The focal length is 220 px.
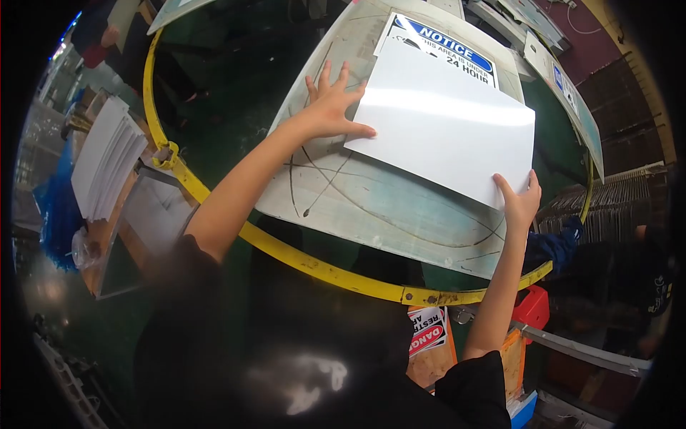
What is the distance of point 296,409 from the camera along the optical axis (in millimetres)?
160

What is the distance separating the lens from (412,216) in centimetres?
36.2

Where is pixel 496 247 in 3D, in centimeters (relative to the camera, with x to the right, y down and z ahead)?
(31.1, 6.1, 37.7)

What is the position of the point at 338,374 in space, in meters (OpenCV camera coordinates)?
(-0.010, 0.184, 0.211)

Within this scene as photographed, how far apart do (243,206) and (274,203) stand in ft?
0.303

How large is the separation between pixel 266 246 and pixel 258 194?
224 millimetres

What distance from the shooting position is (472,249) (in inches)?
14.53

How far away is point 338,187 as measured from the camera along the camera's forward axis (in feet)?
1.119

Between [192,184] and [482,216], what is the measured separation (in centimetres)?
66.5

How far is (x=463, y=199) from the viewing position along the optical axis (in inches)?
14.74

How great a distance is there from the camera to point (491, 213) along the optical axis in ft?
1.244

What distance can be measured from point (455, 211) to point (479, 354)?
26.2cm

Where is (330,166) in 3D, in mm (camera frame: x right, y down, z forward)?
(-27, -82, 344)

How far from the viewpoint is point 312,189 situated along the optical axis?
338mm

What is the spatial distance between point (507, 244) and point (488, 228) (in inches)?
3.50

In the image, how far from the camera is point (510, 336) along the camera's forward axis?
1.581ft

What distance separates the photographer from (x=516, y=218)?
0.274 m
